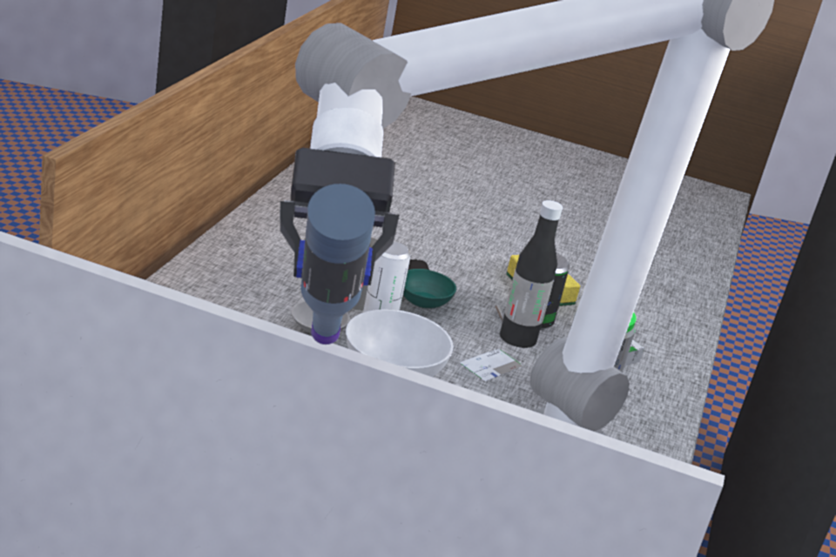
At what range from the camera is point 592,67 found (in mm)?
2606

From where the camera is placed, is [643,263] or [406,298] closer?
[643,263]

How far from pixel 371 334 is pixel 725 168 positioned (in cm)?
116.0

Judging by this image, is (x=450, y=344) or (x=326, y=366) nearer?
(x=326, y=366)

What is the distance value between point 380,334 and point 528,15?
2.009 feet

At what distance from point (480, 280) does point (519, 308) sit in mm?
210

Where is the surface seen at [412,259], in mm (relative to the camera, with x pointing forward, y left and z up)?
(2034, 10, 31)

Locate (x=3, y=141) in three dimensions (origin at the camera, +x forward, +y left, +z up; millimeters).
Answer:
(3699, 1269, 419)

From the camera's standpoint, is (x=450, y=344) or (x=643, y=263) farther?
(x=450, y=344)

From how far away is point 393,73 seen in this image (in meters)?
1.275

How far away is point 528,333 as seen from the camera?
6.064 ft

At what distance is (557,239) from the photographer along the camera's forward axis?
2228mm

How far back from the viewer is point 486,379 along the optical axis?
1.761m

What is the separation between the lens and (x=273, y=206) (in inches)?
84.04

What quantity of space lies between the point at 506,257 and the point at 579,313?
60.3 centimetres

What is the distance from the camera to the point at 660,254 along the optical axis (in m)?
2.253

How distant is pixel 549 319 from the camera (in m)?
1.912
